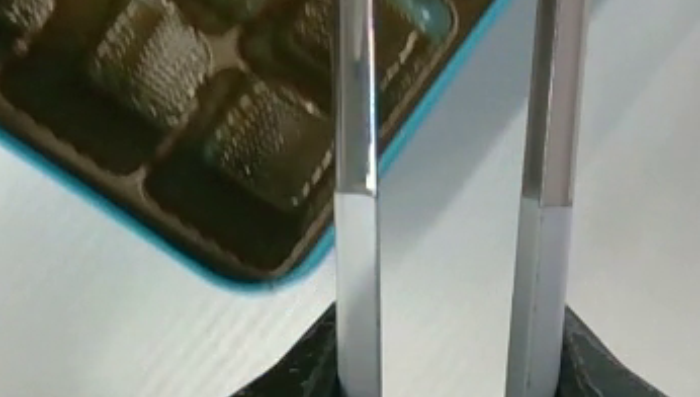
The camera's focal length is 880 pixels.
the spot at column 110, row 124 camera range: 24.4 centimeters.
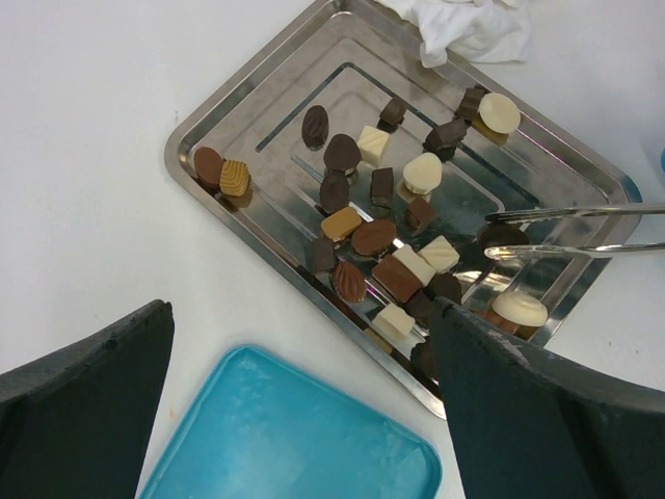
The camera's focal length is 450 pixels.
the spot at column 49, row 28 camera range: 43.5 centimeters.
